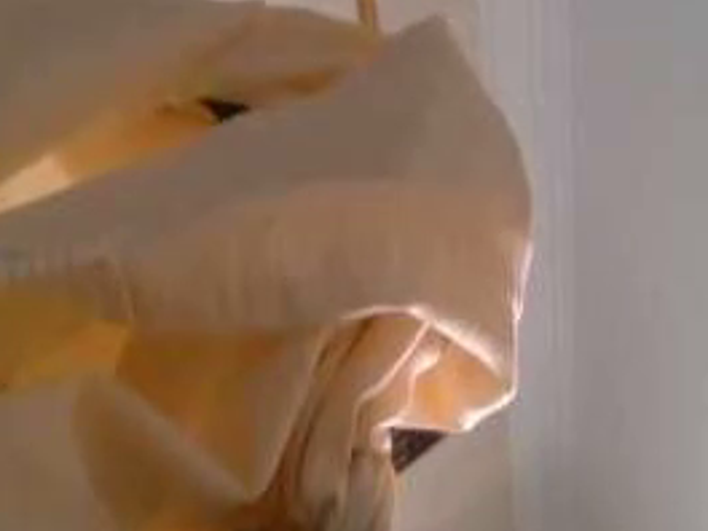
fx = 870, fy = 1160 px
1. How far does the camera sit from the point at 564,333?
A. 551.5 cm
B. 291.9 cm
B
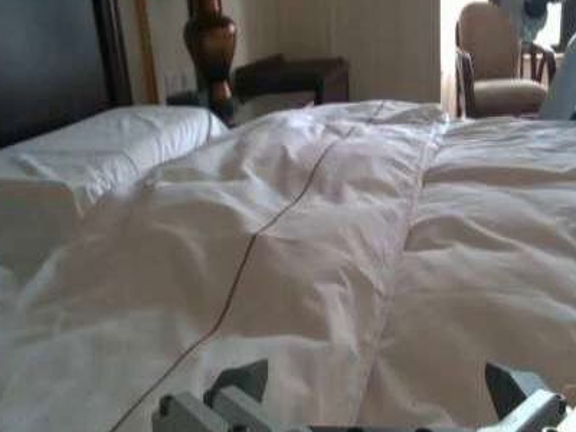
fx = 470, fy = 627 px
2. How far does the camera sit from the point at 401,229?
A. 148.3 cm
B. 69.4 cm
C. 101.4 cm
B
